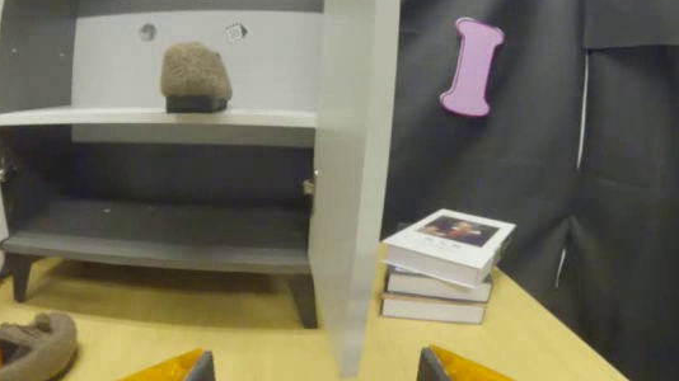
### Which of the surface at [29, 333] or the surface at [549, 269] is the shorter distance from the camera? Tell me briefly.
It looks like the surface at [29, 333] is nearer.

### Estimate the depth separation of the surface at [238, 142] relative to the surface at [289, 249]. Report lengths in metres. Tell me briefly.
0.202 meters, approximately.

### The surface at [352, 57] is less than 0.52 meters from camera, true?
Yes

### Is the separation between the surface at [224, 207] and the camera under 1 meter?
Yes

